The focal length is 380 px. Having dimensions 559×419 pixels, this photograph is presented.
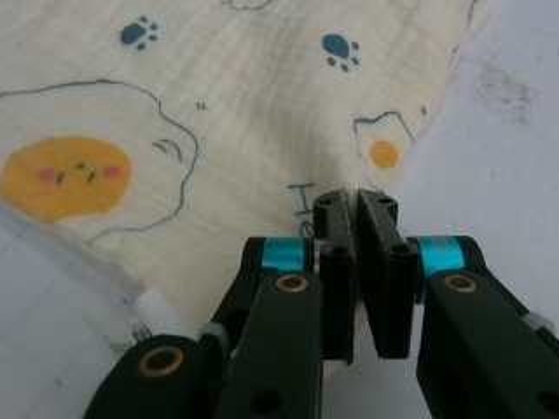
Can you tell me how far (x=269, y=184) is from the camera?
10.6 cm

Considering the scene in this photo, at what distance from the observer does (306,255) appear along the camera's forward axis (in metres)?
0.08

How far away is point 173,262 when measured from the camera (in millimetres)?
113

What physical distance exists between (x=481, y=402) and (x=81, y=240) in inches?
4.35

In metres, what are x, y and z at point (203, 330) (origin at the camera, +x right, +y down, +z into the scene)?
(-0.013, 0.021, 0.066)

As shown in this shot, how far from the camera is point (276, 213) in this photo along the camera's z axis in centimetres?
10.1

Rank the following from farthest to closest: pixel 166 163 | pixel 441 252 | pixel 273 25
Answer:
pixel 273 25 > pixel 166 163 > pixel 441 252

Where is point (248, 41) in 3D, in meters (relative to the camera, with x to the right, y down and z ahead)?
(-0.012, -0.066, 0.150)

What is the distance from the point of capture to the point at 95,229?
11.8 cm

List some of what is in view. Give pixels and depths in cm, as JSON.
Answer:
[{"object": "cloth", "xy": [207, 147], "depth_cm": 12.9}]

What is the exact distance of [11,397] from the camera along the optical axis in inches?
3.93

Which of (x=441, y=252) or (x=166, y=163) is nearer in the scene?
(x=441, y=252)

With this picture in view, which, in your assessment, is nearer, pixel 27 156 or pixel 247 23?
pixel 27 156

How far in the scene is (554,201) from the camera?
0.12 m

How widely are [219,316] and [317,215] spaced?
3.5 cm

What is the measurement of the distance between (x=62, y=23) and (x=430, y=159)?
0.495 ft

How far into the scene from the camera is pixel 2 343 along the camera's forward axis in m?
0.10
